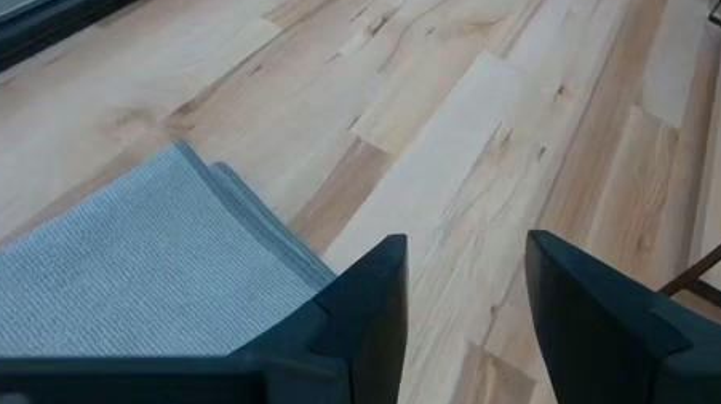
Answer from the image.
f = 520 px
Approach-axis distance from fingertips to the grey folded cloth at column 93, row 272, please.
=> roughly 10.3cm
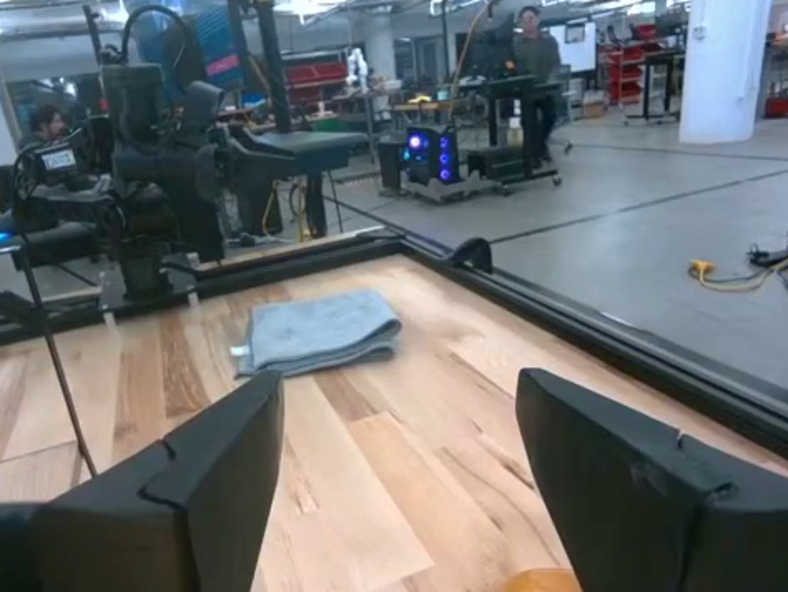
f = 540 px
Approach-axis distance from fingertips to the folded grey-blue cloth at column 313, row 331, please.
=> roughly 40.9cm
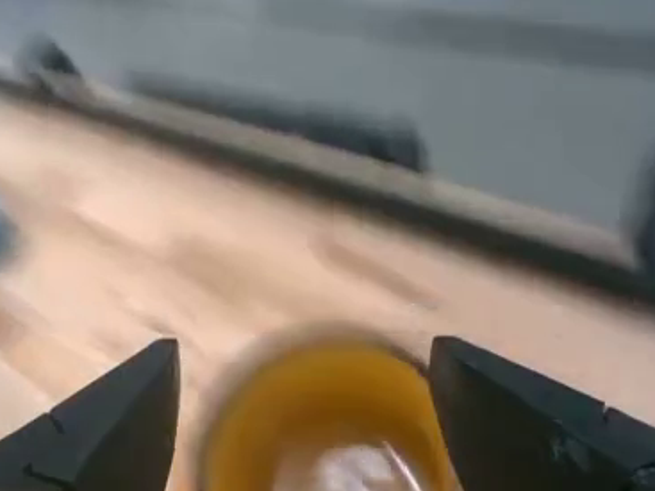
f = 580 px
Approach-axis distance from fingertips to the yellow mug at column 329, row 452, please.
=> roughly 17.1cm
